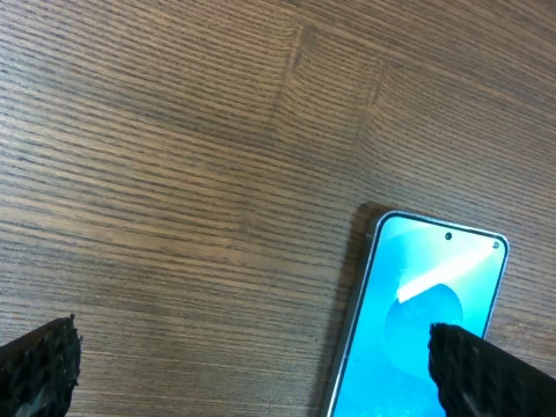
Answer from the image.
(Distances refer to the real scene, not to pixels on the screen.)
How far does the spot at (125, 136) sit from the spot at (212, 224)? 4.3 centimetres
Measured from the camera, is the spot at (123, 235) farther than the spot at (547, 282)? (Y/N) N
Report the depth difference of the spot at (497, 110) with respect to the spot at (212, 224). 3.6 centimetres
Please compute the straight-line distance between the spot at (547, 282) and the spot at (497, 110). 9.4 centimetres
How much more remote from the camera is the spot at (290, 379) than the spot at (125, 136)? 3.1 centimetres
